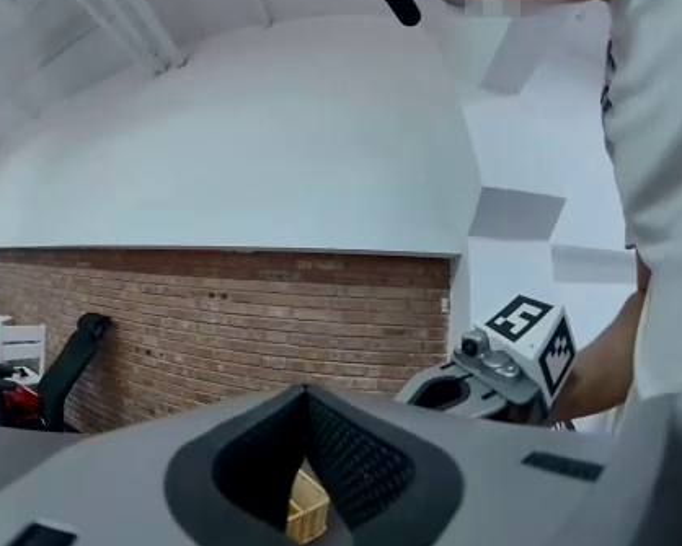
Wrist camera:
<question>Point (x=108, y=160) — depth in inches?</question>
<answer>42.4</answer>
<question>how far point (x=253, y=48) from point (x=242, y=393)
(Unit: inches)</question>
<answer>80.3</answer>
<question>distance camera point (x=253, y=48)
(Unit: inches)</question>
<answer>46.1</answer>
<question>What distance is there between point (x=108, y=160) and point (x=431, y=225) in inches?</question>
<answer>75.8</answer>
<question>what depth is point (x=387, y=282) at
(Unit: inches)</question>
<answer>43.6</answer>
<question>Quick one: depth of point (x=124, y=87) in inches?</question>
<answer>46.0</answer>
